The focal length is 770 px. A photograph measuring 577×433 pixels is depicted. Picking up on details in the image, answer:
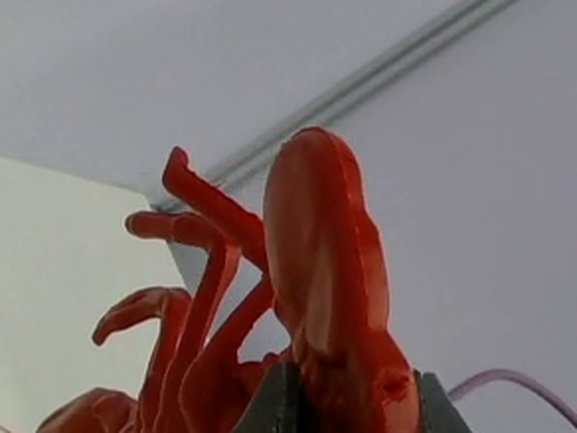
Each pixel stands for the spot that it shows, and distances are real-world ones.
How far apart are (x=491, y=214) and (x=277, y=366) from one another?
831 mm

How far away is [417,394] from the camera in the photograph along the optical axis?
113 millimetres

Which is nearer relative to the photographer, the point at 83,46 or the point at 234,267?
the point at 234,267

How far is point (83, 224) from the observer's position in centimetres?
88.6

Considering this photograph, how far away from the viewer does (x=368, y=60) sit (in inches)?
39.15

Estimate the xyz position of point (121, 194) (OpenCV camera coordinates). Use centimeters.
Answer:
(-20.6, -2.5, 99.8)

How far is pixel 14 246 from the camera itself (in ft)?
2.515

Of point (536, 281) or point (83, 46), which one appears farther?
point (536, 281)

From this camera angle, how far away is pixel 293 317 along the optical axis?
12.8 cm

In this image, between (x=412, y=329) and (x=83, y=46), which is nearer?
(x=83, y=46)

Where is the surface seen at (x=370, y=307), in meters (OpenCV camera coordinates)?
(0.012, 0.014, 0.114)

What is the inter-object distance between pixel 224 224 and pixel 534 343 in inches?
30.88

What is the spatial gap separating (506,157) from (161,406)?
32.09 inches

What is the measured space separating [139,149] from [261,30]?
220 millimetres

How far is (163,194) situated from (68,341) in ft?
1.186

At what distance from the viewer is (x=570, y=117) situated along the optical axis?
89.8cm

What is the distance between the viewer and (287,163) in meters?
0.131

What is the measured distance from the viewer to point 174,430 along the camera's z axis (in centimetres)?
17.3

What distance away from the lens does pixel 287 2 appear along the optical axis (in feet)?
2.643

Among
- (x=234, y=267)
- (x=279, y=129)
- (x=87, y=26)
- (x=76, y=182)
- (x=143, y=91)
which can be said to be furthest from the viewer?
(x=279, y=129)

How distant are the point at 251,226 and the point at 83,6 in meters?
0.565

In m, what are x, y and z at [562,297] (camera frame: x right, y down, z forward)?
(0.323, 0.095, 0.878)

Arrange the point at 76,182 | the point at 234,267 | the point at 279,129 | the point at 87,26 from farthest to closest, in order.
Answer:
the point at 279,129
the point at 76,182
the point at 87,26
the point at 234,267
